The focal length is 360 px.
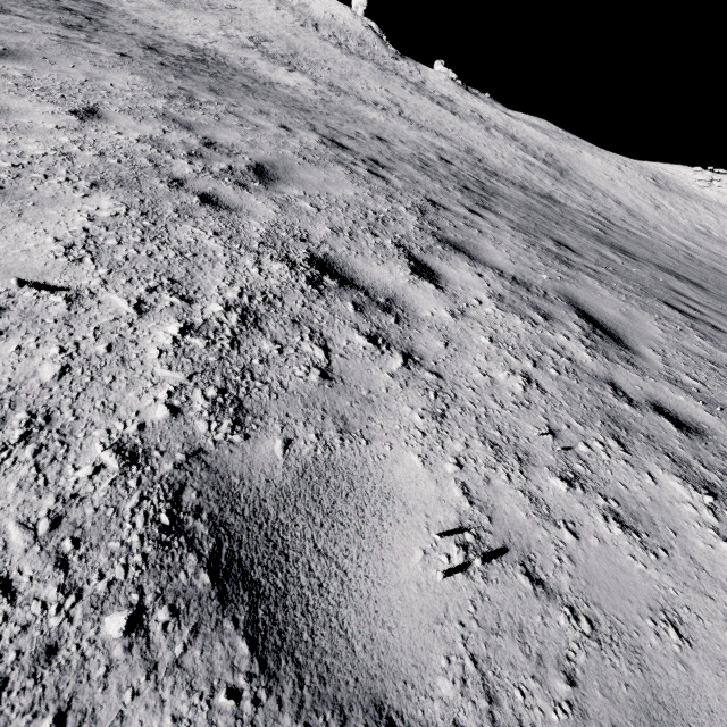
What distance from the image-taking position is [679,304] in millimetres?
6078

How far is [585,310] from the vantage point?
4012mm

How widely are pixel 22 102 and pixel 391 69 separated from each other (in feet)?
142

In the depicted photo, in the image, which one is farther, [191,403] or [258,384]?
[258,384]

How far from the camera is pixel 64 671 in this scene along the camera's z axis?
86 centimetres

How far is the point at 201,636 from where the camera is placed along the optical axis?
3.21 feet

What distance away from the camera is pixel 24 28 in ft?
21.8

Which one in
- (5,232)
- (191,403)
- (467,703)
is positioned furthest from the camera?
(5,232)

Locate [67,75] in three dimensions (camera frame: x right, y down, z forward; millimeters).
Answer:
(-4118, -4007, 5059)

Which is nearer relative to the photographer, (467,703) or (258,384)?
(467,703)

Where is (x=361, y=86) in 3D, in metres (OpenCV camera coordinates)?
(-0.12, -19.15, 25.17)

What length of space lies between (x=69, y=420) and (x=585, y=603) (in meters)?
2.03

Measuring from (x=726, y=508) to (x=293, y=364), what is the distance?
8.38 ft

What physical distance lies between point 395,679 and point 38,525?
1121 millimetres

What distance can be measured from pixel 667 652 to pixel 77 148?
5.07m

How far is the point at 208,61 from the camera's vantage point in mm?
13000

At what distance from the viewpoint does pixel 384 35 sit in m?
48.3

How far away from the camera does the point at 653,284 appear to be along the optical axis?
7.02 metres

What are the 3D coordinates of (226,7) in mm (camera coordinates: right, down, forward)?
(-11638, -30278, 30906)

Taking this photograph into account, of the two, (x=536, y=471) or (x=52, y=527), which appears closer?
(x=52, y=527)

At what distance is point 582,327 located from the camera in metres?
3.57

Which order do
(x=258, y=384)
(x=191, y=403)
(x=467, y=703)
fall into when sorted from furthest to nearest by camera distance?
1. (x=258, y=384)
2. (x=191, y=403)
3. (x=467, y=703)

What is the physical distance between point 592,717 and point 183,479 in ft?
4.89
